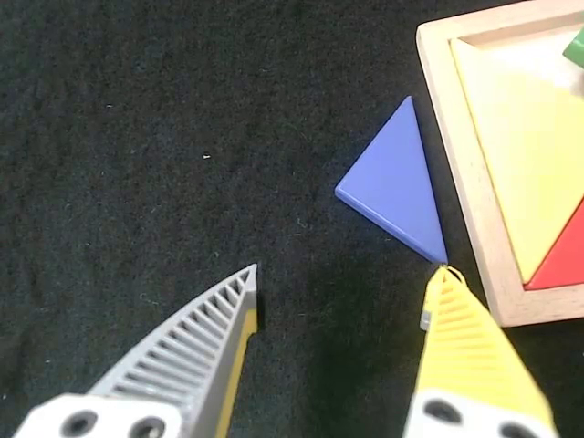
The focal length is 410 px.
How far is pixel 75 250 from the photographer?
168mm

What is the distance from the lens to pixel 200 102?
0.179 m

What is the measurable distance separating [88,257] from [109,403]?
10.4 centimetres

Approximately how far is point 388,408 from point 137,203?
0.120 m

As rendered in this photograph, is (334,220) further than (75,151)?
No

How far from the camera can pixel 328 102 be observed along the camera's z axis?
0.169m

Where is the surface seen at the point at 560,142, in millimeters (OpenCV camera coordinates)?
(98, -25, 146)

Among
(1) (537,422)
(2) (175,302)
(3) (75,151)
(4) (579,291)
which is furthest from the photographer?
(3) (75,151)

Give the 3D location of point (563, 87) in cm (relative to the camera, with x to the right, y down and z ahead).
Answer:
(10.5, -4.7, 15.4)

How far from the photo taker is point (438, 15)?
17.3cm

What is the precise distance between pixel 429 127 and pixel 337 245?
2.28 inches

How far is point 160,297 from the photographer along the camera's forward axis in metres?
0.157

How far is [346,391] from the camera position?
13.9 cm

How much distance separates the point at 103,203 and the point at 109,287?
3.5 cm

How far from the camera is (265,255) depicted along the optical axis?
0.155 meters

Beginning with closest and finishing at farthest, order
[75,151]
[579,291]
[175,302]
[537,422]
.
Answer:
[537,422], [579,291], [175,302], [75,151]

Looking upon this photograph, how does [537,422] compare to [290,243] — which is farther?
[290,243]

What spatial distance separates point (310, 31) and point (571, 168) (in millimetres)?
114

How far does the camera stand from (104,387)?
0.083 m

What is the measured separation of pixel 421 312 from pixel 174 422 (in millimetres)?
96

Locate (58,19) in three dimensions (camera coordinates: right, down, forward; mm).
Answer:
(-110, -95, 204)

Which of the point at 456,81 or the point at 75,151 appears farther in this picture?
the point at 75,151

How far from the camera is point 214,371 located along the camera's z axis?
3.48 inches
